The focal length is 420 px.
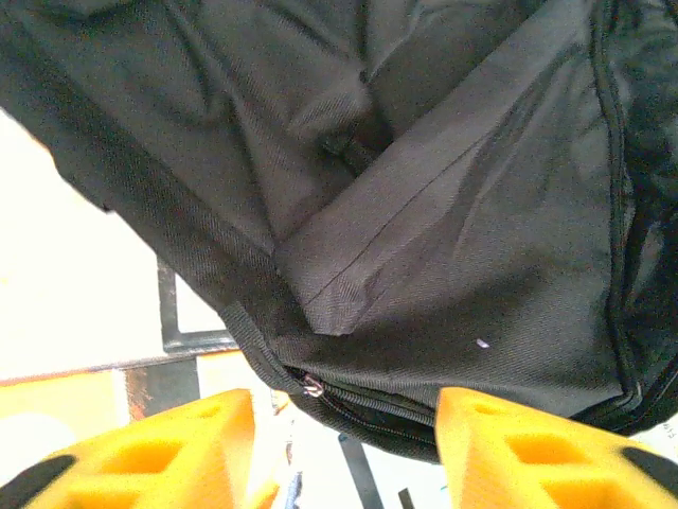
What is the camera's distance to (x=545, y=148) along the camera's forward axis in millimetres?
275

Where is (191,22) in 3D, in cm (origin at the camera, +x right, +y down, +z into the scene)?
(-6.4, -10.0, 17.8)

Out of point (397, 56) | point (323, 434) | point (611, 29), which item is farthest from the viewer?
point (323, 434)

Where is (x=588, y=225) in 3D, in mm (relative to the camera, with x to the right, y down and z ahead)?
(178, -20, 295)

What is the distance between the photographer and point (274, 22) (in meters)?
0.180

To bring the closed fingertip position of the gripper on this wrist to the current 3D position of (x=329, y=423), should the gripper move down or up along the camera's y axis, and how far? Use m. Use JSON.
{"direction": "down", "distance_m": 0.040}

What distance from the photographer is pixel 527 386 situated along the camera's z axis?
0.655 feet

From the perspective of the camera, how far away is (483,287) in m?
0.229

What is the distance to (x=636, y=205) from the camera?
0.309 m

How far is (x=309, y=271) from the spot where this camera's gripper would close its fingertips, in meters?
0.069

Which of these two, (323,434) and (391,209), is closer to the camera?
(391,209)

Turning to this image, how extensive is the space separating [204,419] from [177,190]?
0.116m

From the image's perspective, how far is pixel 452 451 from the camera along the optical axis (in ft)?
0.276

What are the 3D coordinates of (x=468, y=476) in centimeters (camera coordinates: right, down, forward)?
(2.3, 4.0, 7.4)

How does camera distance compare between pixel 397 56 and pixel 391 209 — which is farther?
pixel 397 56

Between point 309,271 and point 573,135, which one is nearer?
point 309,271

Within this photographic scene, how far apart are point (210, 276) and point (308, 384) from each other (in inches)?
2.34

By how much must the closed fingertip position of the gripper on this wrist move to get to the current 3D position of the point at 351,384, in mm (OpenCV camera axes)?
(3, 20, 83)

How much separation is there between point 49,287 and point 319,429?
20.8 cm

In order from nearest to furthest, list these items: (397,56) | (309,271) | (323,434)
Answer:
1. (309,271)
2. (397,56)
3. (323,434)

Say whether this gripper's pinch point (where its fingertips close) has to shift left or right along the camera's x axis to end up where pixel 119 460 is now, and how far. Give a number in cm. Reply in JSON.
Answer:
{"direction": "left", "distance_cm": 3.7}

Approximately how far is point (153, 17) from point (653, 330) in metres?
0.330

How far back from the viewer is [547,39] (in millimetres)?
201

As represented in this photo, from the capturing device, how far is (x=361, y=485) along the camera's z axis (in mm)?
296

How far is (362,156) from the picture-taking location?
0.600 ft

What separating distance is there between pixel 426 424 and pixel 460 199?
0.125 m

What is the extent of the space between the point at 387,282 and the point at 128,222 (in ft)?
0.368
